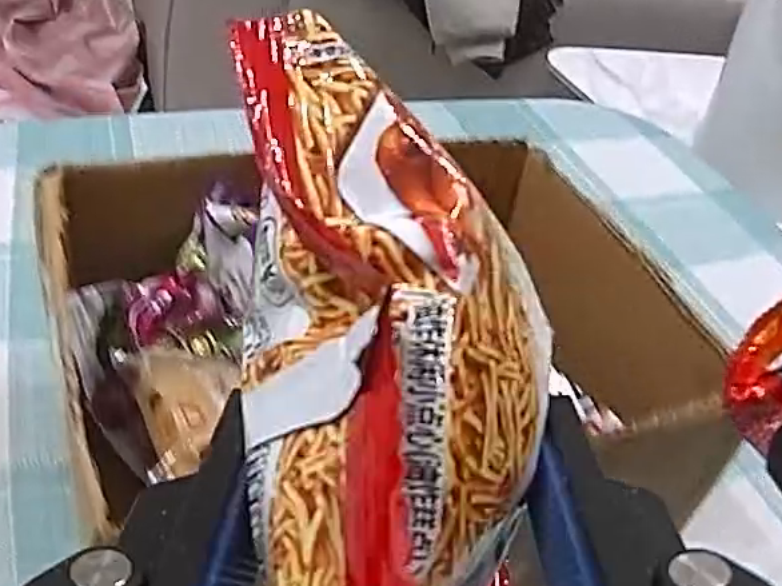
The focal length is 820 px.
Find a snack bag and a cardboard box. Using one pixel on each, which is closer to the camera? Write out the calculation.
Snack bag: at (397, 333), depth ≈ 9.6 cm
Cardboard box: at (634, 345), depth ≈ 36.3 cm
Comparison: 9.6 < 36.3
Closer: snack bag
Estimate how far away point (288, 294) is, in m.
0.10
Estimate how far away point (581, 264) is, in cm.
39.8
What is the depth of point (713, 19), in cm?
198.5
